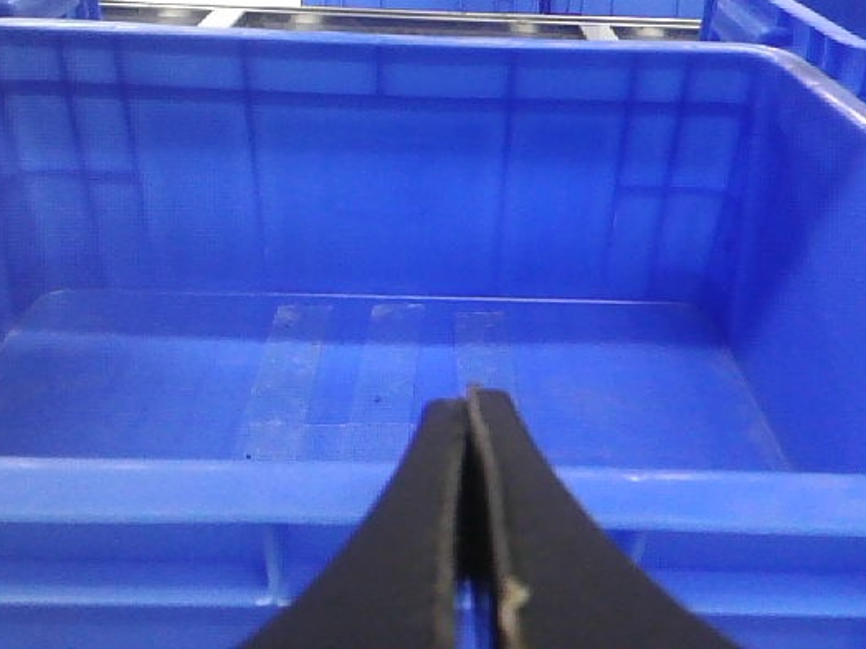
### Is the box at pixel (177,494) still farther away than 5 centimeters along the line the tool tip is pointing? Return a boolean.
false

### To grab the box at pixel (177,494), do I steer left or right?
left

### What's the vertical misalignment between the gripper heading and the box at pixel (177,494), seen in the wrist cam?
2.5 centimeters down

